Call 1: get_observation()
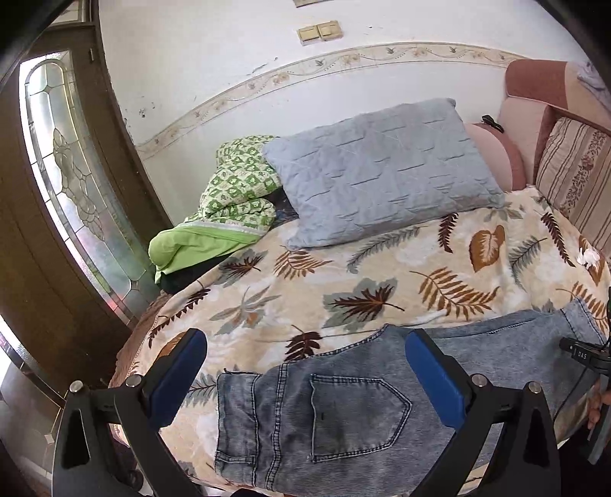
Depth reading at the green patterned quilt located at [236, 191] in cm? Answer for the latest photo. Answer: Approximately 70.0 cm
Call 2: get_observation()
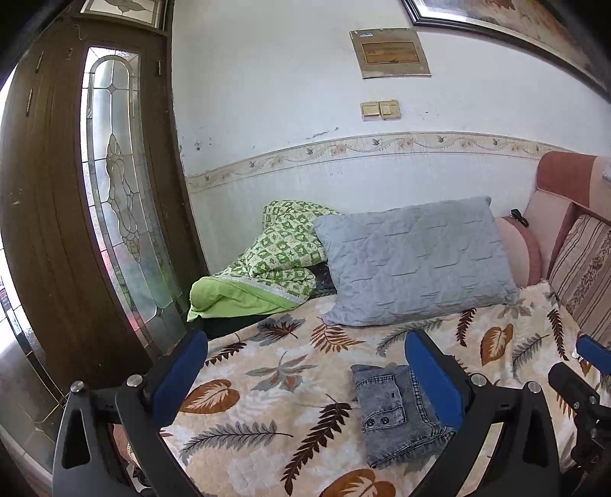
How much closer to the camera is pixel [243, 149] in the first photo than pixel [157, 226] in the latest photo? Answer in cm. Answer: 18.1 cm
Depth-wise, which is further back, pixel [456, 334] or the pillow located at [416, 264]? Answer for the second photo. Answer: The pillow located at [416, 264]
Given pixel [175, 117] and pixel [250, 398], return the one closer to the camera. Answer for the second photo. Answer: Pixel [250, 398]
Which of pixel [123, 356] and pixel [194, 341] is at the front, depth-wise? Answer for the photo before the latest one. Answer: Pixel [194, 341]
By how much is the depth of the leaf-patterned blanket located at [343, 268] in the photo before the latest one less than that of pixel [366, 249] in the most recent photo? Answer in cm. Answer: 17.7 cm
